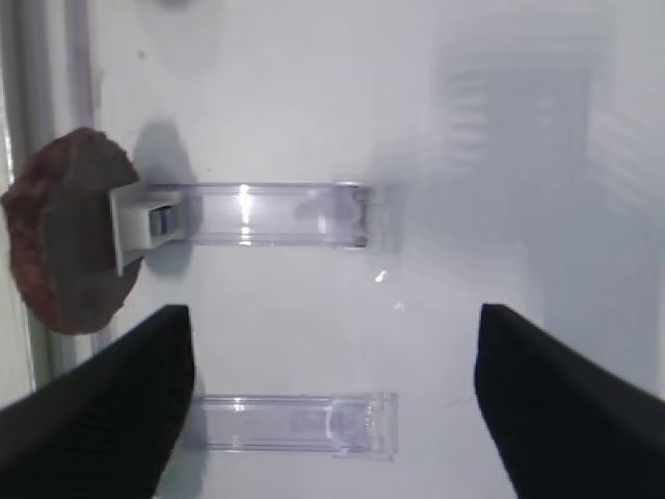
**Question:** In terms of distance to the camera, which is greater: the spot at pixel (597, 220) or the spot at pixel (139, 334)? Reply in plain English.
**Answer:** The spot at pixel (597, 220) is the farther one.

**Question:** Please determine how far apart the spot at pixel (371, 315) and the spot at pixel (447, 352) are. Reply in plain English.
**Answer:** It's about 1.9 in.

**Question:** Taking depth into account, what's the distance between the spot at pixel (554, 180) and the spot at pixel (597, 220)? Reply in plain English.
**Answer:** My estimate is 1.2 in.

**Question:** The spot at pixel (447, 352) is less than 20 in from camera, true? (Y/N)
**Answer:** Y

